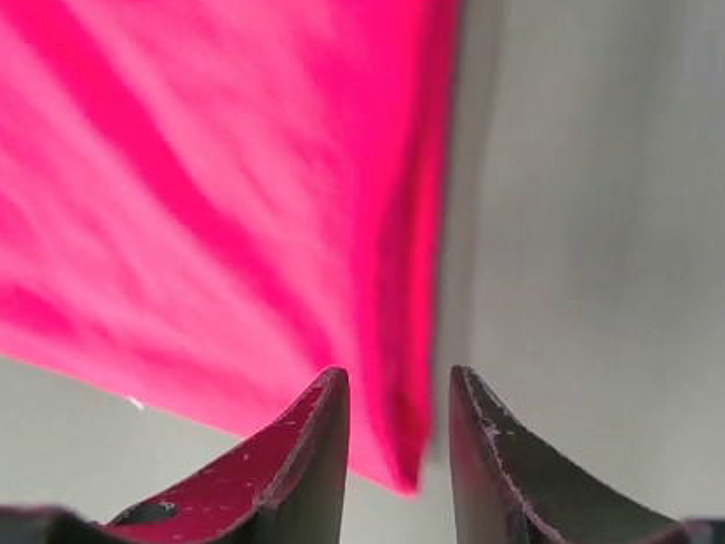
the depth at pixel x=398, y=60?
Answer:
17.0 centimeters
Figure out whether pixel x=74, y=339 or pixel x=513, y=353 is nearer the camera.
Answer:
pixel x=513, y=353
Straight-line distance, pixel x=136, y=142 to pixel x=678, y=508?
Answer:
19.7 centimeters
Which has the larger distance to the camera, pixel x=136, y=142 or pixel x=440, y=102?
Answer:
pixel x=136, y=142
